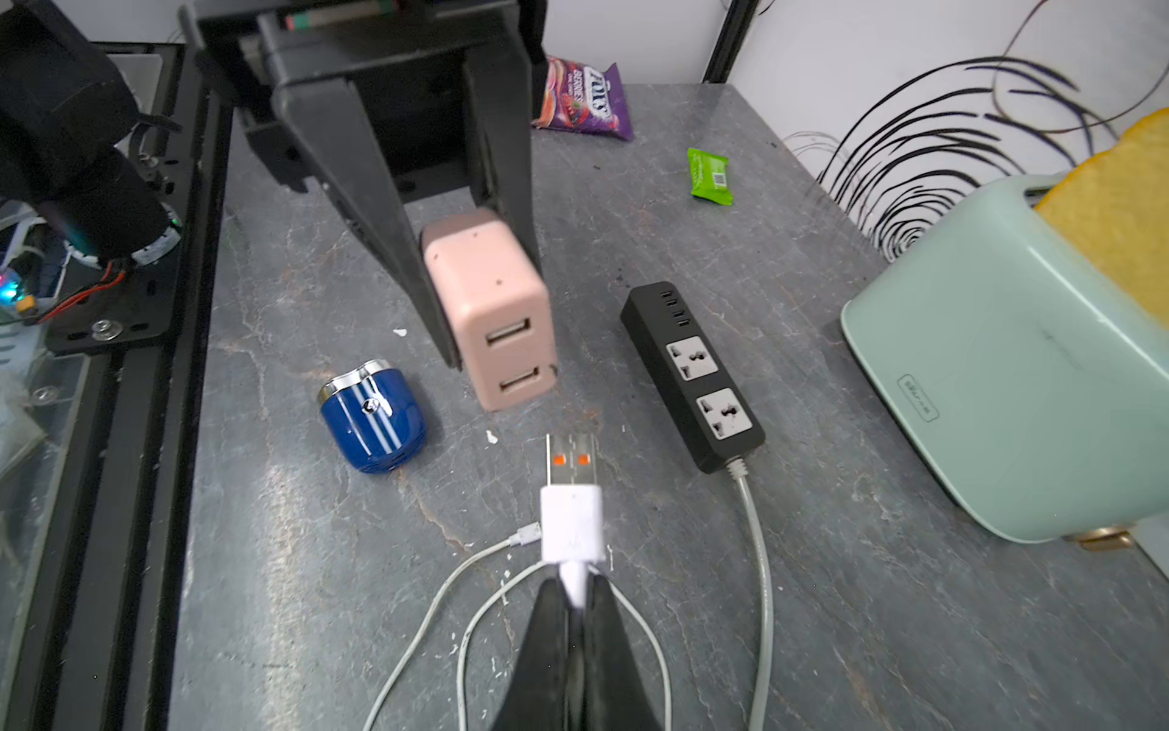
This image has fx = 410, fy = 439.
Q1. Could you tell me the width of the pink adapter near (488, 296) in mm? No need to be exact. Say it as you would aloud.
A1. twenty-six millimetres

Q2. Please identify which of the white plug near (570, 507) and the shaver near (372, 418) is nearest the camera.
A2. the white plug

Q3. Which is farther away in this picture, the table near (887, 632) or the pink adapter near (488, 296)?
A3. the table

